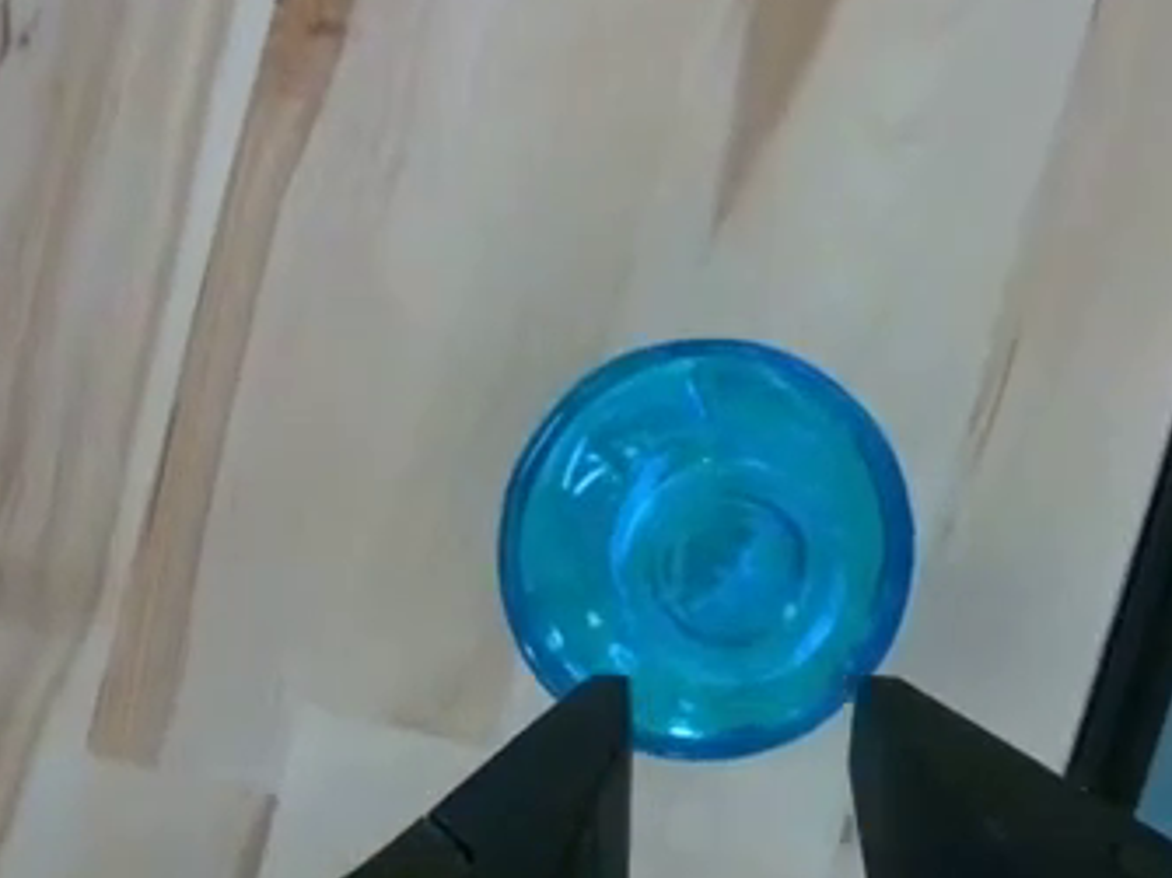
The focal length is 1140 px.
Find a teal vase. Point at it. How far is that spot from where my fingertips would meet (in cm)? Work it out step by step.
Where the fingertips would meet: pixel (759, 729), depth ≈ 11.0 cm
Teal vase: pixel (704, 547), depth ≈ 16.8 cm
Ahead = object depth − fingertip depth = 16.8 − 11.0 = 5.8 cm
Right of the fingertips ≈ -0.3 cm
Down from the fingertips ≈ -1.7 cm
Distance = √(ahead² + right² + down²) = √(5.8² + (-0.3)² + (-1.7)²) = 6.1 cm
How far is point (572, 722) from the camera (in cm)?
9.3
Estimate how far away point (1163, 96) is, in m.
0.27
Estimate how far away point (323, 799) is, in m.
0.26
